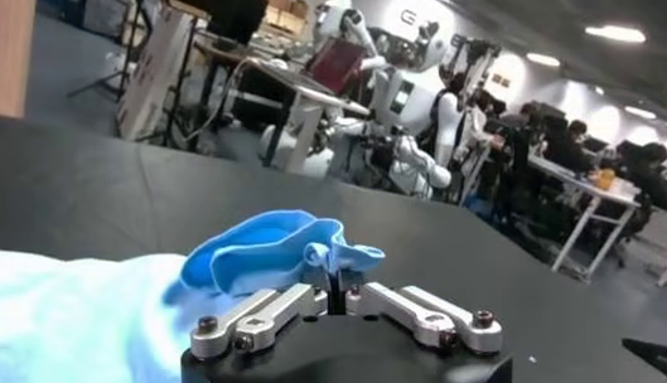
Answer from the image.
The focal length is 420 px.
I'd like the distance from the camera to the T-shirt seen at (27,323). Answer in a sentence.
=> The camera depth at the T-shirt seen at (27,323) is 0.24 meters.
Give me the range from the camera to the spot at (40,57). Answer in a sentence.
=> The spot at (40,57) has a depth from the camera of 3.50 meters.
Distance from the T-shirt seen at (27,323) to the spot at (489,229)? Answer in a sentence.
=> The spot at (489,229) and the T-shirt seen at (27,323) sit about 0.77 meters from each other.
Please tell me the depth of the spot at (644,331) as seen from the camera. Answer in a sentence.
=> The camera sees the spot at (644,331) at a depth of 3.25 meters.
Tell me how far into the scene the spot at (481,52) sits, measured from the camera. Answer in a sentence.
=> As far as I can tell, the spot at (481,52) is 2.57 meters from the camera.
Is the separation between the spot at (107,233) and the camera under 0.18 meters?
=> no
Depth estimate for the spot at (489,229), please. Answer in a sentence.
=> Seen from the camera, the spot at (489,229) lies at a depth of 0.83 meters.
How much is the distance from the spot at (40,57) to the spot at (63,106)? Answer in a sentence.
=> Measured point to point, the spot at (40,57) and the spot at (63,106) are 1.20 meters apart.
